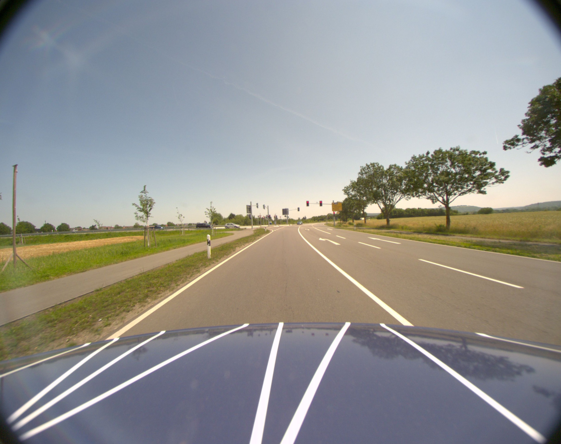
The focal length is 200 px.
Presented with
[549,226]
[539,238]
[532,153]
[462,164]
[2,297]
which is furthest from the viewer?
[462,164]

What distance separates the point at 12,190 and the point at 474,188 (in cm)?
3344

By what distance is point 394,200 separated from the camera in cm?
3673

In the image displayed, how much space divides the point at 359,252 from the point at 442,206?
19635 mm

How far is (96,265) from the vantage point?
9783 mm

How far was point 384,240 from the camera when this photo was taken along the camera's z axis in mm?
15351

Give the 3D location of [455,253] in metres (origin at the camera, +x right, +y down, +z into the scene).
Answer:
(7.83, 1.34, 8.86)

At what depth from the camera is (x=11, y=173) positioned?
804 centimetres

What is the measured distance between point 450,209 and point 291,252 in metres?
21.7

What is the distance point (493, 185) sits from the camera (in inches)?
773

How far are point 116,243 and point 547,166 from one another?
125ft

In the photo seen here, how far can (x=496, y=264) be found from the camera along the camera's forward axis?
6.90m

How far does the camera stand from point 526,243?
42.4ft

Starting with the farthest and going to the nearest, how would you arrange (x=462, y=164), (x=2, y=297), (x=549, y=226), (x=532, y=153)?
(x=462, y=164), (x=549, y=226), (x=532, y=153), (x=2, y=297)

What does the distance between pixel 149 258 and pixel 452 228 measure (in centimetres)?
2918

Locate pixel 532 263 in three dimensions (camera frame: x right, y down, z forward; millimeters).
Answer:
(8671, 1370, 6805)

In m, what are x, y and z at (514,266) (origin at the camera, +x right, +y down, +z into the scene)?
(7.75, 1.39, 6.54)

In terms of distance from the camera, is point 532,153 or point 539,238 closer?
point 532,153

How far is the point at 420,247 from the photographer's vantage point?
11216mm

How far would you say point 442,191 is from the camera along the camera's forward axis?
22346 millimetres

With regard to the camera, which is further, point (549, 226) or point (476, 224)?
point (476, 224)

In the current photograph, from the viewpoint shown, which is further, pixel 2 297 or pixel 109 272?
pixel 109 272

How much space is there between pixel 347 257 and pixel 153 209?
14706mm
